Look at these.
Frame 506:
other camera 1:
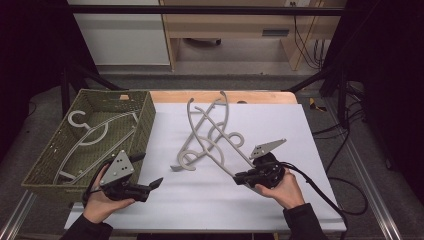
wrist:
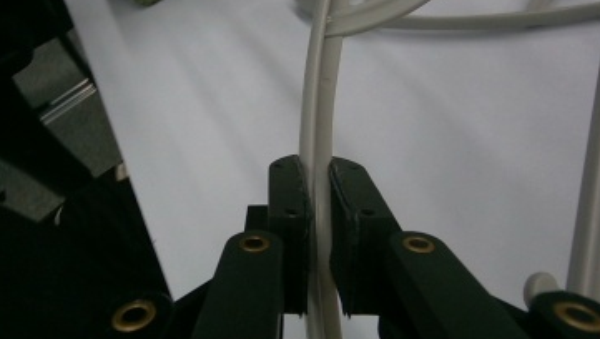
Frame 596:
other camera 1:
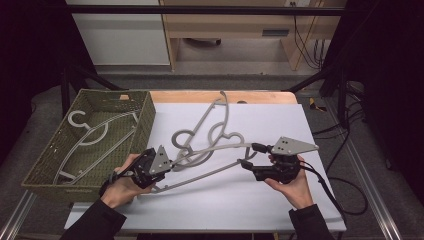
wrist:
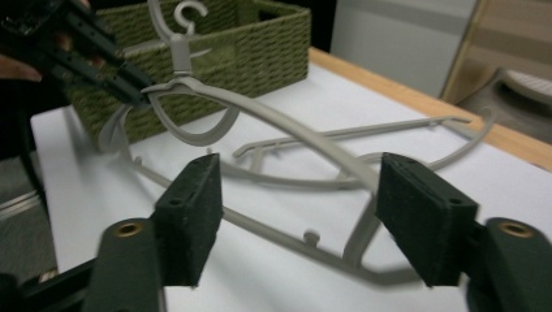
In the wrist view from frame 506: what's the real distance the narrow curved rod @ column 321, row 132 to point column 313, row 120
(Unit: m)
0.004 m.
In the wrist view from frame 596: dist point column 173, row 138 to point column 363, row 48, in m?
1.510 m.
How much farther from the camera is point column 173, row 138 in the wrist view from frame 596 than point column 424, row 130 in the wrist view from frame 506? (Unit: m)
0.188 m.
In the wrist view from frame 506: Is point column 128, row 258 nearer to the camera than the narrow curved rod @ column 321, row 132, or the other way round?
The narrow curved rod @ column 321, row 132.
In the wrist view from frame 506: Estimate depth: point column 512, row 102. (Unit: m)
0.220 m.
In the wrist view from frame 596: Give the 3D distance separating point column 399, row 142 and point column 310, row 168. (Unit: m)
0.134 m.
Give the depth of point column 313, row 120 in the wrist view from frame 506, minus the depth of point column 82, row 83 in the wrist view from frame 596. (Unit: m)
-0.127 m.
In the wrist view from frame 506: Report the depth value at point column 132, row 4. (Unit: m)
0.353 m.
